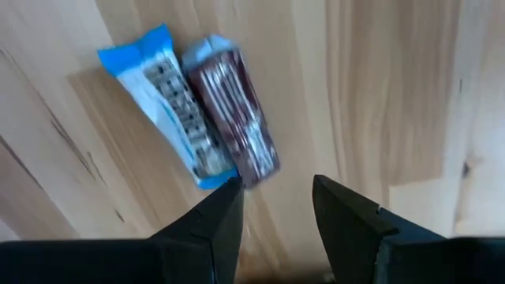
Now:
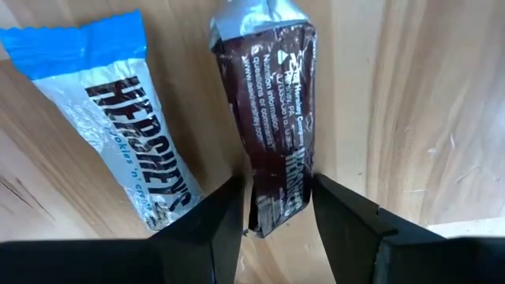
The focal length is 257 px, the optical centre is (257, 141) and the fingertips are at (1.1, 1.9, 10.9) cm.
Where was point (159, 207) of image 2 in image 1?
[200, 154]
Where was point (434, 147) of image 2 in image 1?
[378, 119]
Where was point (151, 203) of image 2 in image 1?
[193, 153]
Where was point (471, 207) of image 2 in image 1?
[417, 166]
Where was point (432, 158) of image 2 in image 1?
[378, 126]
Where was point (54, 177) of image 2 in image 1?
[115, 152]
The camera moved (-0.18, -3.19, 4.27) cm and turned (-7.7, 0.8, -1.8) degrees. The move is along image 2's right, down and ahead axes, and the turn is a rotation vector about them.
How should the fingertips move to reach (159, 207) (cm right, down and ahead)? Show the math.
Same point in image 1: (200, 154)
Lens distortion: small
With the camera's turn undone = (200, 154) rotated by (7.7, -0.8, 1.8) degrees = (196, 118)
Disparity in y = 118 - 207 = -89 px
Pixels from centre = 118 - 141 = -23 px
Depth = (focal length · move down - pixels from centre · move ahead) / disparity = (257 · (-3.19) - (-23) · 4.27) / (-89) = (-819.83 - (-98.21)) / (-89) = -721.62 / (-89) = 8.1 cm
Right of the camera = (x - centre x) · depth / focal length = (159 - 257) · 8.1 / 257 = -3.1 cm
Down from the camera = (y - centre y) · depth / focal length = (207 - 141) · 8.1 / 257 = 2.1 cm
From the fingertips = (right, down, depth) - fingertips = (-3.1, 2.1, 8.1) - (1.1, 1.9, 10.9) = (-4.2, 0.2, -2.8) cm
Would closing now pinch that exact spot? maybe
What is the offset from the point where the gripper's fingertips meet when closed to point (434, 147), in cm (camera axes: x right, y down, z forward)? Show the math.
Same point in image 1: (378, 119)
Lens distortion: small
With the camera's turn undone = (378, 119) rotated by (7.7, -0.8, 1.8) degrees = (377, 88)
Disparity in y = 88 - 147 = -59 px
Pixels from centre = 88 - 141 = -53 px
Depth = (focal length · move down - pixels from centre · move ahead) / disparity = (257 · (-3.19) - (-53) · 4.27) / (-59) = (-819.83 - (-226.31)) / (-59) = -593.52 / (-59) = 10.1 cm
Right of the camera = (x - centre x) · depth / focal length = (434 - 257) · 10.1 / 257 = 7.0 cm
Down from the camera = (y - centre y) · depth / focal length = (147 - 141) · 10.1 / 257 = 0.2 cm
From the fingertips = (right, down, depth) - fingertips = (7.0, 0.2, 10.1) - (1.1, 1.9, 10.9) = (5.9, -1.7, -0.8) cm
Would closing now pinch that exact spot? no
